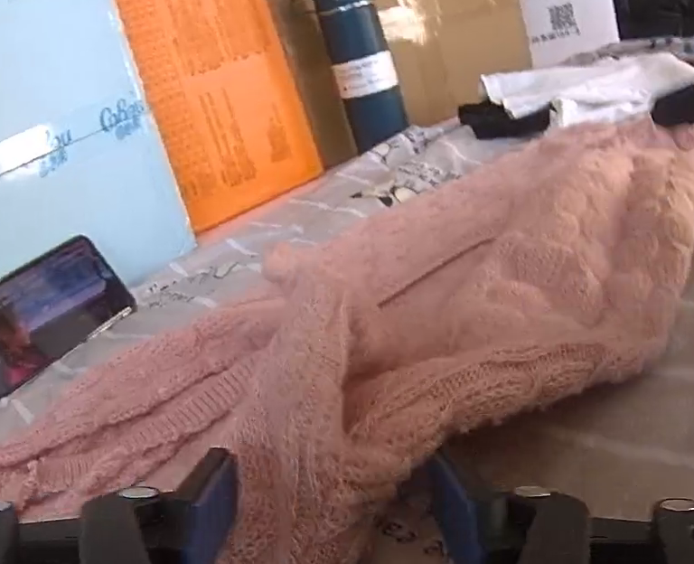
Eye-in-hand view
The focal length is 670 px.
<question>The spot at pixel (220, 76) is how far from the dark blue flask seen at (357, 57) in centimetres? Digits only.</question>
<answer>15.0</answer>
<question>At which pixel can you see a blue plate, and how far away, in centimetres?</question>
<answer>not in frame</answer>
